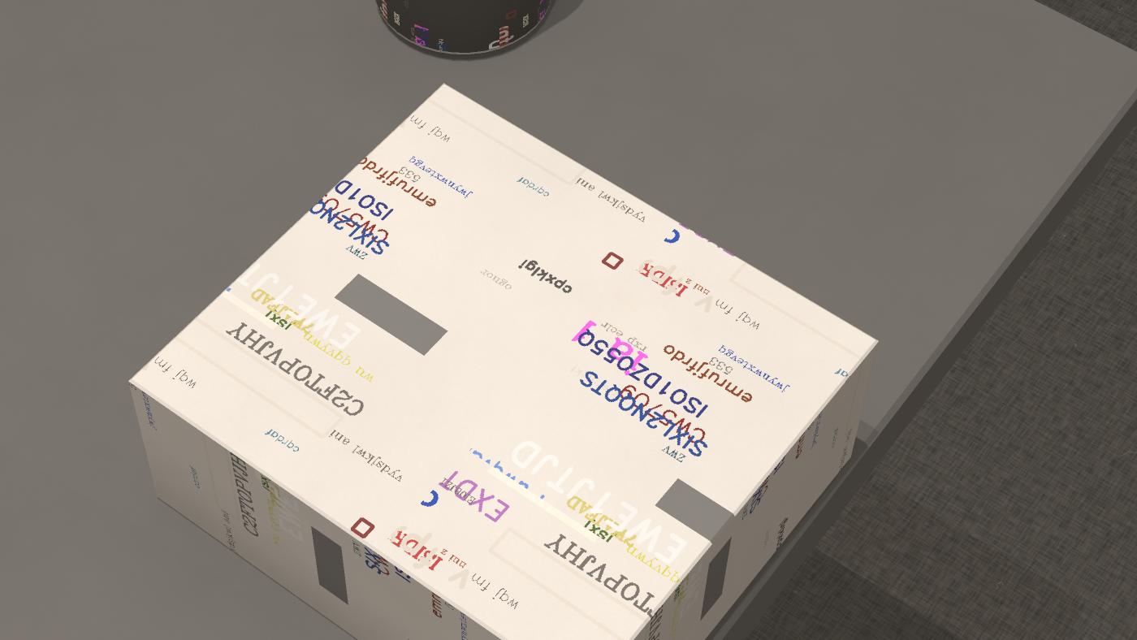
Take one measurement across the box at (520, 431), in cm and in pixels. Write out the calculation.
True size: about 18.0 cm
Edges: (246, 269), (758, 573)
Size in the image = sqrt((758 - 246)^2 + (573 - 269)^2) = 595 px
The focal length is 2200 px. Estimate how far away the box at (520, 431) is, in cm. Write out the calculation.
Depth = focal length * true size / size in the image = 2200 * 18.0 / 595 = 66.6 cm
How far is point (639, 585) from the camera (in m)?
0.601
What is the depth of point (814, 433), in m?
0.644
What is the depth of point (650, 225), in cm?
67.3
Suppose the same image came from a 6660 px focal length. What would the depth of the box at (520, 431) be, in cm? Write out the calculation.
Depth = focal length * true size / size in the image = 6660 * 18.0 / 595 = 201.5 cm
